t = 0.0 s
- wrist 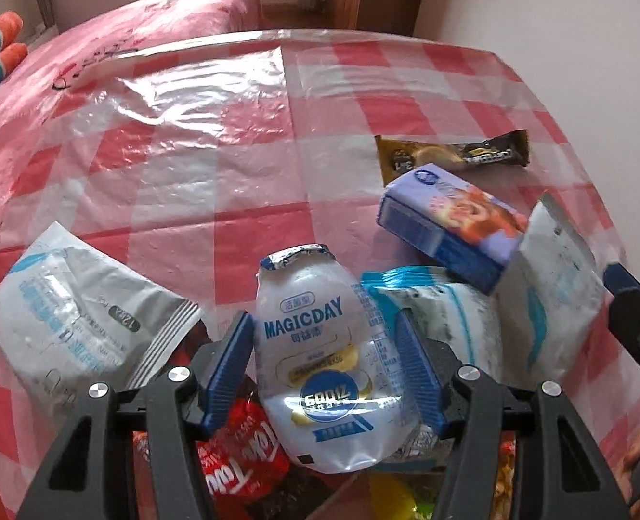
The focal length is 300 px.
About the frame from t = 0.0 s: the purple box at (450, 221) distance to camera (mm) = 129
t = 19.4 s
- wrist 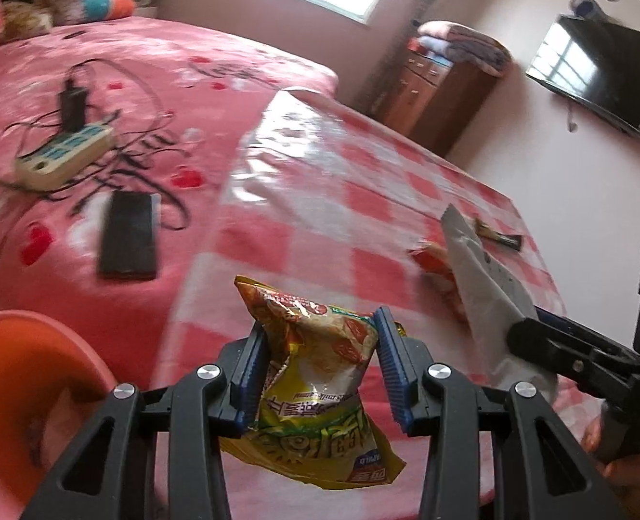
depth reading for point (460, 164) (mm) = 1496
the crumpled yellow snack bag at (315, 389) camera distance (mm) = 90
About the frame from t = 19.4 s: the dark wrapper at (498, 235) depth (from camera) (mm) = 423
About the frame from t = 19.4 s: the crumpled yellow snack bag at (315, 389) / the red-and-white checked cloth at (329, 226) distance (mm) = 194
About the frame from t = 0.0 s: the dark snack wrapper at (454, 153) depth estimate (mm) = 185
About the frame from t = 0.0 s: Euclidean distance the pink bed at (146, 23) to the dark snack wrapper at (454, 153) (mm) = 990
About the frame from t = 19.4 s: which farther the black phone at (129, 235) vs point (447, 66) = point (447, 66)
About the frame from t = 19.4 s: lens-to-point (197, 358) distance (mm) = 147
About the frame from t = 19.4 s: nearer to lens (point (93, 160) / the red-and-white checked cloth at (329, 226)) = red-and-white checked cloth at (329, 226)
